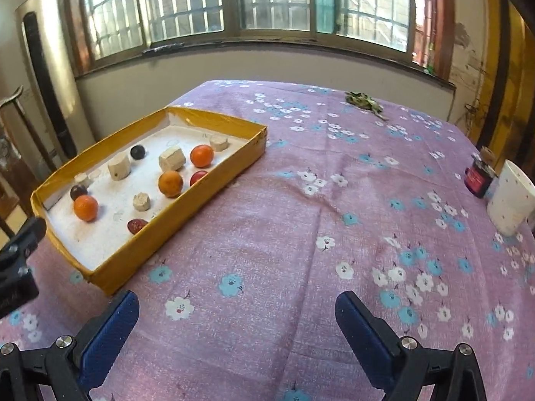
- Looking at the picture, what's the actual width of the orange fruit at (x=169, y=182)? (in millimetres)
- 31 mm.
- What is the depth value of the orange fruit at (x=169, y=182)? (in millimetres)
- 273 mm.
